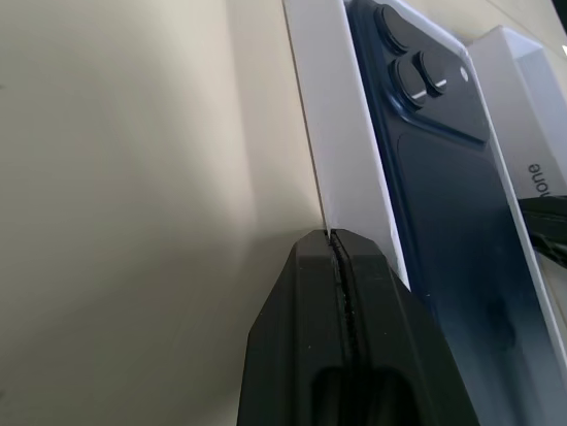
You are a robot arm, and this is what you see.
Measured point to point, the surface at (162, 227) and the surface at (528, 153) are 8.1 inches apart.
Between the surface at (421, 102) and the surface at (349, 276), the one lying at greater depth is the surface at (421, 102).
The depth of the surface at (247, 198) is 4.1 inches.
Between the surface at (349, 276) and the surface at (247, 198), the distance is 1.6 inches.
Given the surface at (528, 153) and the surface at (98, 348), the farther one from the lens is the surface at (528, 153).
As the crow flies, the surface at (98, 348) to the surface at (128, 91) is 2.2 inches.
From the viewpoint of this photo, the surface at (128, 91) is 3.6 inches away.
